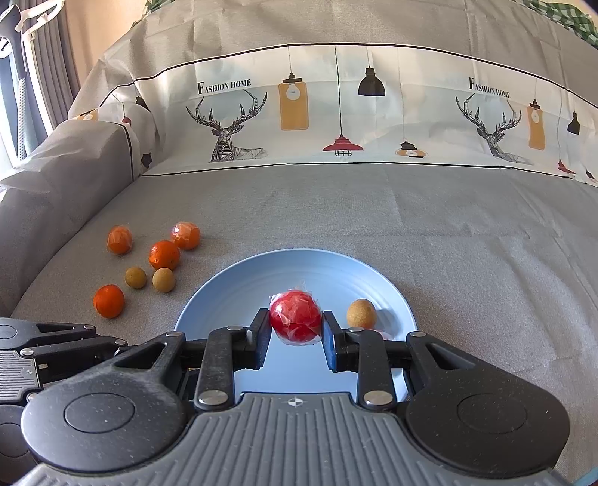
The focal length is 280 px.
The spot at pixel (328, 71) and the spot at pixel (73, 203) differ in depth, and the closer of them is the spot at pixel (73, 203).
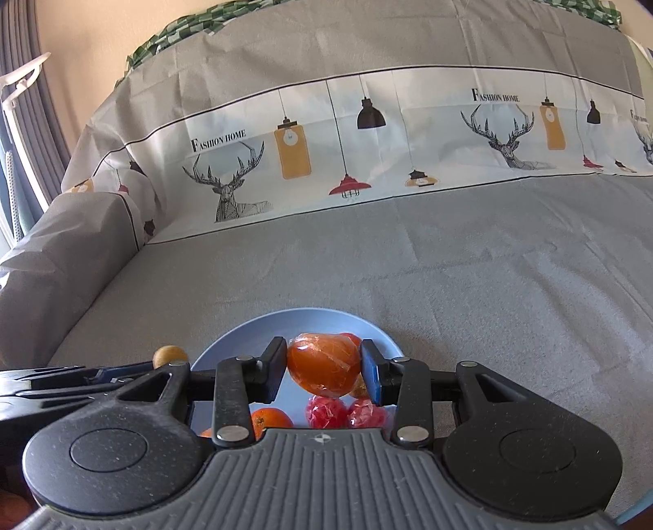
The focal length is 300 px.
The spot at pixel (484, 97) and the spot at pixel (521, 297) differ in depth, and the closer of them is the spot at pixel (521, 297).
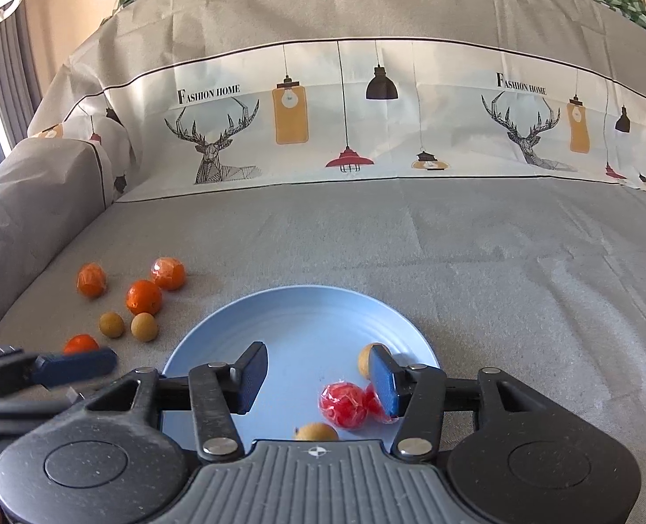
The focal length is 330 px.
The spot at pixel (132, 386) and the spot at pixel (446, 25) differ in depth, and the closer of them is the spot at pixel (132, 386).
